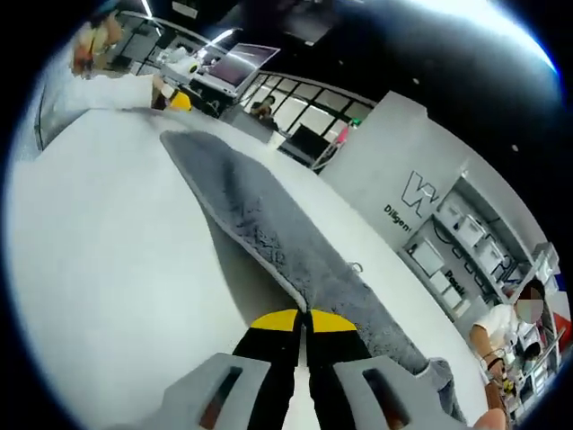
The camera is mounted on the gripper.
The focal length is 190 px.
[INFO] camera range to the surface at (345,192): 2.77 metres
[INFO] shallower of the surface at (344,93) and the surface at (173,320): the surface at (173,320)
[INFO] distance camera to the surface at (269,87): 5.29 metres
[INFO] the surface at (301,132) vs the surface at (438,228) nearer: the surface at (438,228)
[INFO] sensor-to-surface at (426,229) distance: 2.03 metres
[INFO] the surface at (301,132) ↔ the surface at (173,320) distance: 4.34 metres
